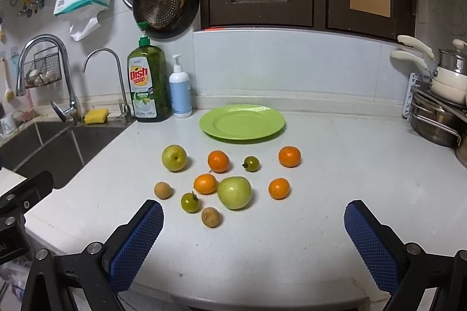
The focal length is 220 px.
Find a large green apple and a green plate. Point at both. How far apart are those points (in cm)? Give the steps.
Large green apple: pixel (235, 192), depth: about 29.6 cm
Green plate: pixel (242, 124), depth: about 57.5 cm
Difference in the image plane: about 10.8 cm
Depth difference = 57.5 - 29.6 = 27.9 cm
Total distance = sqrt(difference in the image plane^2 + depth difference^2) = sqrt(10.8^2 + 27.9^2) = 29.9 cm
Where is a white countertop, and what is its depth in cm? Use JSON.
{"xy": [322, 193], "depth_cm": 34.2}
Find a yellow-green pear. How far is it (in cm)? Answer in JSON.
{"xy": [174, 158], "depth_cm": 37.6}
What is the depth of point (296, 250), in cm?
24.7
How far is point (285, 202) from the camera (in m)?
0.33
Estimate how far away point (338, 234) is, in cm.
26.6
